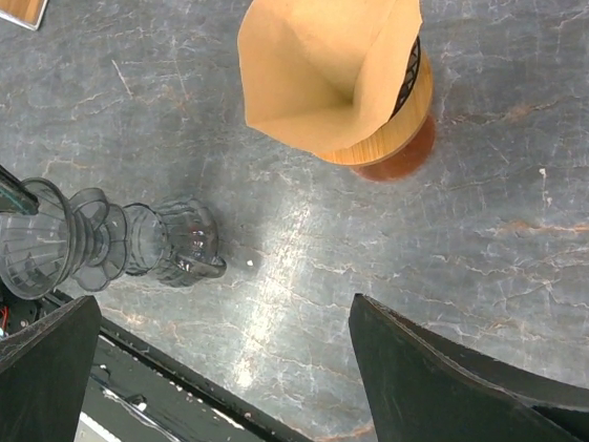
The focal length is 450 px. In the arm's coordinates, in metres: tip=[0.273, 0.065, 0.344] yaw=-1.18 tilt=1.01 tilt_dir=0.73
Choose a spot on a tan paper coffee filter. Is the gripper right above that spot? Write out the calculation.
Tan paper coffee filter: at (324, 49)
Going straight down, the gripper lands at: (386, 282)
Gap right in the picture ~ -0.007 m
Gap up in the picture ~ 0.158 m
Picture right, in the arm's axes = (cos(yaw), sin(yaw)) = (cos(-1.18), sin(-1.18)) = (0.381, -0.925)
Picture up, in the arm's axes = (-sin(yaw), cos(yaw)) = (0.925, 0.381)
Move = gap right * picture right + gap up * picture up = -0.007 * (0.381, -0.925) + 0.158 * (0.925, 0.381) = (0.143, 0.067) m
Goal = tip + move = (0.273, 0.065) + (0.143, 0.067) = (0.416, 0.132) m
Length of the move = sqrt(0.143**2 + 0.067**2) = 0.158 m
Lined up (within 0.02 m)? 0.158 >= 0.02, so no
